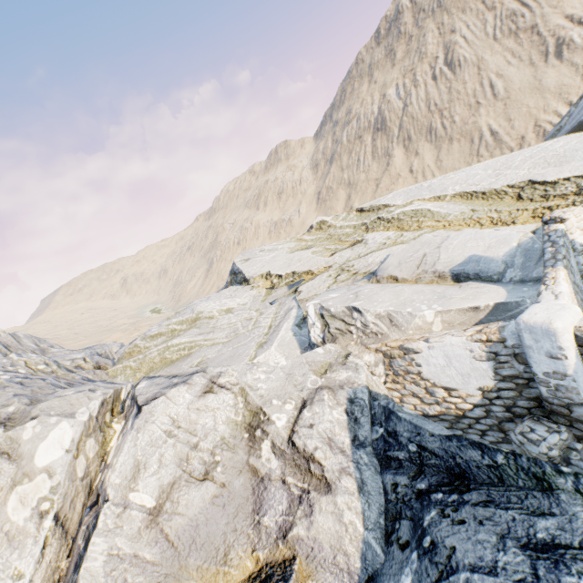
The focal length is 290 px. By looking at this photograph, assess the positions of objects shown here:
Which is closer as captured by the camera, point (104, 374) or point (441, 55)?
point (104, 374)

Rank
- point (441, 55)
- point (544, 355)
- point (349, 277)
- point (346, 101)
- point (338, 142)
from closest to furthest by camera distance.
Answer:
1. point (544, 355)
2. point (349, 277)
3. point (441, 55)
4. point (338, 142)
5. point (346, 101)

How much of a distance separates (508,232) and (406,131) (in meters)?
50.5

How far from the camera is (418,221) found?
14172 mm

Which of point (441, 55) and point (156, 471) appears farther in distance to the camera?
point (441, 55)

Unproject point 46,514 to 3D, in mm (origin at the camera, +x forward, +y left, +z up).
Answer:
(4812, 4053, -3677)

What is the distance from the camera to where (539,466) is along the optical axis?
4059 mm

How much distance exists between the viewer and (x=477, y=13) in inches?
1857

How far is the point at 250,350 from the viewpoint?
10.1 meters

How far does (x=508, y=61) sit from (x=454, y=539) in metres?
58.0

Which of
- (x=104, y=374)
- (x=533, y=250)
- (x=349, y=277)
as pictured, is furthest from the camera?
(x=104, y=374)

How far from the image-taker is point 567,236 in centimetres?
845

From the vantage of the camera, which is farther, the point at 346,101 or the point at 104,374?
the point at 346,101

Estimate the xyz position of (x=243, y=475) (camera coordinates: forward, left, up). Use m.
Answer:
(5.46, 0.90, -3.46)

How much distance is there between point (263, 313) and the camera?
40.9 feet

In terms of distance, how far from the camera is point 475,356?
5844mm

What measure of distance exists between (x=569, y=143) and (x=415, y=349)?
50.9 feet

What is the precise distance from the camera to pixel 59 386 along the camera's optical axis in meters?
8.59

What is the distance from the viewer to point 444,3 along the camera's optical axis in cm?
5459

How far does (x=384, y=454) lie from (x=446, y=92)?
58.4 meters

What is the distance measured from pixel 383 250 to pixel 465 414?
7.82 metres

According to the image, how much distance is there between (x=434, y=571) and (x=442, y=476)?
124 centimetres

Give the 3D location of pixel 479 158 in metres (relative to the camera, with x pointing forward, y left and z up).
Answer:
(37.75, -24.36, 17.28)
